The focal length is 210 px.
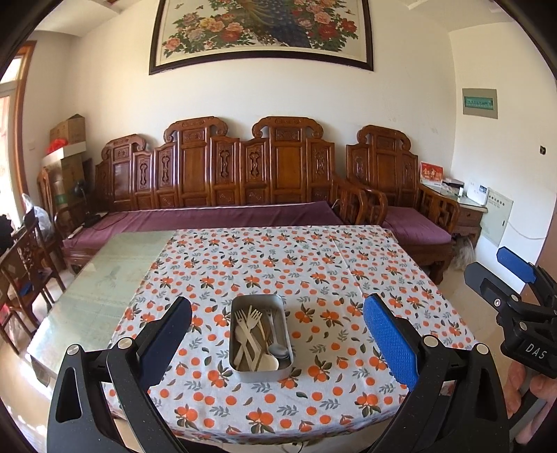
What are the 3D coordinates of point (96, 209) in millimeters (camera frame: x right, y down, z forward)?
(-1685, -252, 1448)

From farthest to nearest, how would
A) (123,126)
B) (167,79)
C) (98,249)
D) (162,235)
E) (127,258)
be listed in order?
(123,126) > (167,79) > (98,249) > (162,235) > (127,258)

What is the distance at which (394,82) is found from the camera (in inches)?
49.95

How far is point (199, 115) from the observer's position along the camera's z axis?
1368 mm

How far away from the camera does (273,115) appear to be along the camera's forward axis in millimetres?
1416

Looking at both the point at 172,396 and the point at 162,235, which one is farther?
the point at 162,235

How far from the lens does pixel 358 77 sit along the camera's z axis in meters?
1.271

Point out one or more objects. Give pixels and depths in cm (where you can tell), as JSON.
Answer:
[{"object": "pale spoon", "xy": [268, 362], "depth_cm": 37.8}, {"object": "carved wooden bench", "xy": [244, 174], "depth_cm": 150.7}, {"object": "bare glass tabletop", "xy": [104, 275]}, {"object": "metal spoon", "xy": [277, 343], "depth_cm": 43.5}, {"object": "metal tin", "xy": [259, 336], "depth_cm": 45.5}, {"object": "orange-patterned tablecloth", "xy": [313, 258], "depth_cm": 75.1}]

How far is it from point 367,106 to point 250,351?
1797 millimetres

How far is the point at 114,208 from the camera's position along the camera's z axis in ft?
4.883

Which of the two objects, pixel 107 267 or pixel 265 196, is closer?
pixel 107 267

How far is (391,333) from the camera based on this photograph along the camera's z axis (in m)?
0.082

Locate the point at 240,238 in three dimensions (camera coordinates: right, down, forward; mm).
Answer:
(-156, 6, 872)

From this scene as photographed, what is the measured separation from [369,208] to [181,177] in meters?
1.354

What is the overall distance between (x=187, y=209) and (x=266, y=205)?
583mm

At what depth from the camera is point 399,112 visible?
4.558ft

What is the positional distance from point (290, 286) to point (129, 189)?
5.399ft

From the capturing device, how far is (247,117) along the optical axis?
141.1 centimetres
